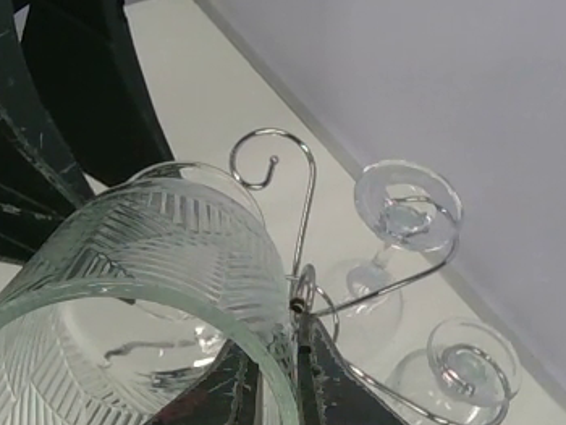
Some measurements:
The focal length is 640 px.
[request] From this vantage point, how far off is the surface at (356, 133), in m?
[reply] 0.855
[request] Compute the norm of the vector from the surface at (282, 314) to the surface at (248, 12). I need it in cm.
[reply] 85.0
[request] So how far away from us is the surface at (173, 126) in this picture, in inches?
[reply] 32.2
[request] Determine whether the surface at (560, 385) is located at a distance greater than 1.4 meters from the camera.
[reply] Nope
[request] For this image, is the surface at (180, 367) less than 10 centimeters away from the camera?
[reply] Nope
